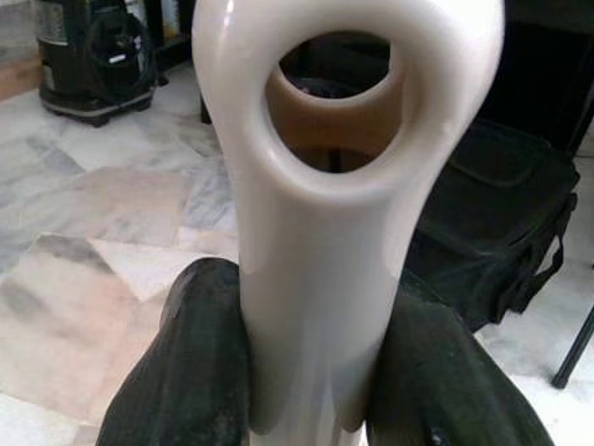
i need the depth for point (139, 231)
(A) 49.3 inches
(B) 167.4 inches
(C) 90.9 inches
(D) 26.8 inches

A

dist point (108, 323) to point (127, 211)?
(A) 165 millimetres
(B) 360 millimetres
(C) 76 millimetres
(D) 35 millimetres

B

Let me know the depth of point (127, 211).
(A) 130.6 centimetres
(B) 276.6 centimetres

A

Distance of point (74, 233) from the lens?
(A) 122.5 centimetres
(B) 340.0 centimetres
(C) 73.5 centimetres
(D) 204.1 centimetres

A

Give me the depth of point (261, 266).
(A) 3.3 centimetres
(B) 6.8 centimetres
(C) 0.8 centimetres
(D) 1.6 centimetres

B

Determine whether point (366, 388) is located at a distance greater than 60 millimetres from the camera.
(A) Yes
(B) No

A

